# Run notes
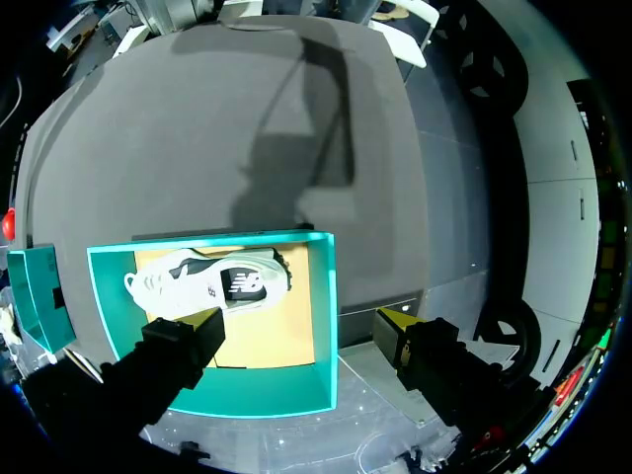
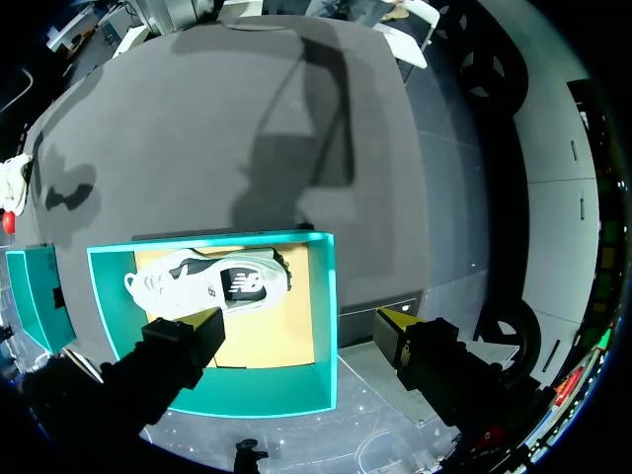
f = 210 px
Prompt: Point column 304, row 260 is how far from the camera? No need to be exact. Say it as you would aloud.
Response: Fifteen inches

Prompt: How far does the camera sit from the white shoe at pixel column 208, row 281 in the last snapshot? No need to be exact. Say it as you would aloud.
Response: Ten inches

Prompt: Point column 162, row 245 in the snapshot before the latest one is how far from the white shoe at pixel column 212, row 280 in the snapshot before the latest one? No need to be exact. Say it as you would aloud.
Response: Three inches

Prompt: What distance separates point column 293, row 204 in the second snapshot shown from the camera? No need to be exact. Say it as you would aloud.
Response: Fifteen inches

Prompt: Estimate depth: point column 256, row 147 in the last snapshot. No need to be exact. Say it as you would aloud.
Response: Fourteen inches

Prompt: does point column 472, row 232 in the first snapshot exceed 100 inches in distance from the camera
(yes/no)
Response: No

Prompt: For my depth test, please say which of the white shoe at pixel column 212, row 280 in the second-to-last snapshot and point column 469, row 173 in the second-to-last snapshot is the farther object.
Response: Point column 469, row 173 in the second-to-last snapshot

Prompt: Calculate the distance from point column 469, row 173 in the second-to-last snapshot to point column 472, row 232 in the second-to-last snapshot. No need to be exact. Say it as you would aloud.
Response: Twenty inches

